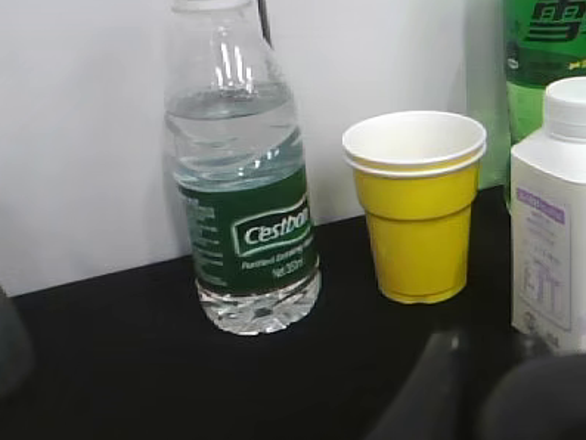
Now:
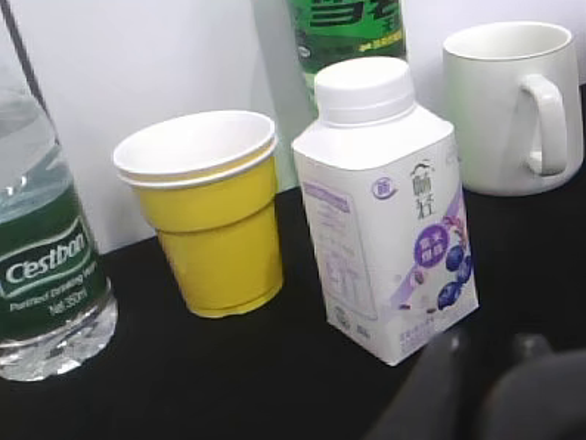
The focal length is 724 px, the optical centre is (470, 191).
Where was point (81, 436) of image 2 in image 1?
[292, 393]
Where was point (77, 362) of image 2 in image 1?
[283, 324]
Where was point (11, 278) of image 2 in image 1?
[248, 239]
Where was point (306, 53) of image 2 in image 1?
[514, 66]
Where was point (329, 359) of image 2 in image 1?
[516, 361]
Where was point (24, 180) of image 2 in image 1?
[270, 154]
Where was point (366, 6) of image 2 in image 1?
[582, 26]
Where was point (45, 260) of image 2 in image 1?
[277, 227]
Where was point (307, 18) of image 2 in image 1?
[523, 32]
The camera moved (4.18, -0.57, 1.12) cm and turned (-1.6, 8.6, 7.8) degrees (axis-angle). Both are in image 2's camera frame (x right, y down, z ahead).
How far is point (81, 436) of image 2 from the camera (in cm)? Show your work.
Match in image 1: (292, 393)
Lens distortion: small
Without the rotation = (292, 393) rotated by (1.6, -8.6, -7.8) degrees = (203, 411)
Disparity in x = 203 - 81 = 122 px
Pixels from centre = 203 - 470 = -267 px
Depth = (focal length * move right - pixels from centre * move ahead) / disparity = (724 * 4.18 - (-267) * 1.12) / 122 = (3026.32 - (-299.04)) / 122 = 3325.36 / 122 = 27.3 cm
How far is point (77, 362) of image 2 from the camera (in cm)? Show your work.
Match in image 1: (283, 324)
Lens distortion: small
Without the rotation = (283, 324) rotated by (1.6, -8.6, -7.8) degrees = (183, 342)
Disparity in x = 183 - 77 = 106 px
Pixels from centre = 183 - 470 = -287 px
Depth = (focal length * move right - pixels from centre * move ahead) / disparity = (724 * 4.18 - (-287) * 1.12) / 106 = (3026.32 - (-321.44)) / 106 = 3347.76 / 106 = 31.6 cm
